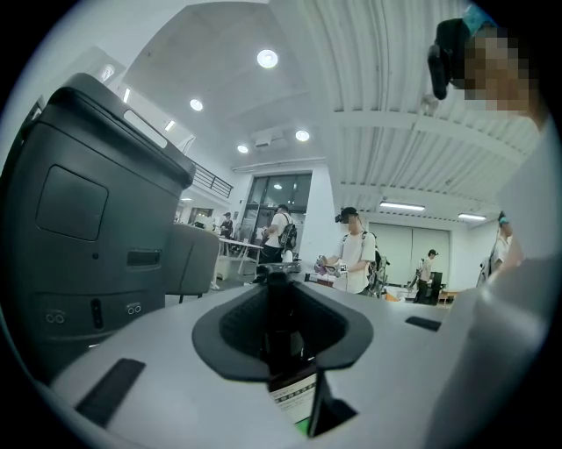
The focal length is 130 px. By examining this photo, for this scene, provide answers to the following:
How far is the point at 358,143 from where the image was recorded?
1723 mm

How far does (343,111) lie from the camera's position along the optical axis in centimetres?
128.9

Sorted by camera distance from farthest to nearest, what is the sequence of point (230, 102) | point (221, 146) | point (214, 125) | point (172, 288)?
point (221, 146)
point (214, 125)
point (230, 102)
point (172, 288)

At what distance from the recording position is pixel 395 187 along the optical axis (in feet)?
7.988

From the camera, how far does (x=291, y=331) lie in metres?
0.087

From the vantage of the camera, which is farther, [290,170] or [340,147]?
[290,170]

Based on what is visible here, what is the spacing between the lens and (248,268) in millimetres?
2881

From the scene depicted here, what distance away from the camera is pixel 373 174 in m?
2.325

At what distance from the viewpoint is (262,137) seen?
14.969 feet

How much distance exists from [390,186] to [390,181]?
244 millimetres

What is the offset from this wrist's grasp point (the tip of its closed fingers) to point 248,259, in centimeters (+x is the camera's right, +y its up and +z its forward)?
(-64.1, -78.1, 259.6)

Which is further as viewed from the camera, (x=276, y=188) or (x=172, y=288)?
(x=276, y=188)

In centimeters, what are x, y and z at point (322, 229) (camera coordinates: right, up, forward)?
(155.7, -33.2, 454.3)

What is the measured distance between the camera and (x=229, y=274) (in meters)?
2.426

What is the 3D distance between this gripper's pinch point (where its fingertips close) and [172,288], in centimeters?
79.9

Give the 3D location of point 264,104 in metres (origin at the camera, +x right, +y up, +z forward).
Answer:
(-0.432, 3.572, 3.306)

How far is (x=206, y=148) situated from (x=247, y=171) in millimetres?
2191

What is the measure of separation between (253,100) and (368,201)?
4.615 m

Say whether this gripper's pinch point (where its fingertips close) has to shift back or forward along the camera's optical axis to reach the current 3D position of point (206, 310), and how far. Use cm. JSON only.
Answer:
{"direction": "back", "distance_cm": 5.3}

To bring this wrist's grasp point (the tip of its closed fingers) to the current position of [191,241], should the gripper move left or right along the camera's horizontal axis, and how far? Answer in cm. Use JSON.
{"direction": "left", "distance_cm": 45.2}

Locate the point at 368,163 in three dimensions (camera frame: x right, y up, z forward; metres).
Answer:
(1.663, 1.051, 2.071)

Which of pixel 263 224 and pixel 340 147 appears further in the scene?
pixel 263 224

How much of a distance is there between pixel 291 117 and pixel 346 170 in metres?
2.678

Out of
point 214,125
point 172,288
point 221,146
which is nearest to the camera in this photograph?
point 172,288

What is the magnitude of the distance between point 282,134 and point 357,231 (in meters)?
4.524

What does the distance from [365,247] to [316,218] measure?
3590 mm

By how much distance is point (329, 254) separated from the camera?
4.278 metres
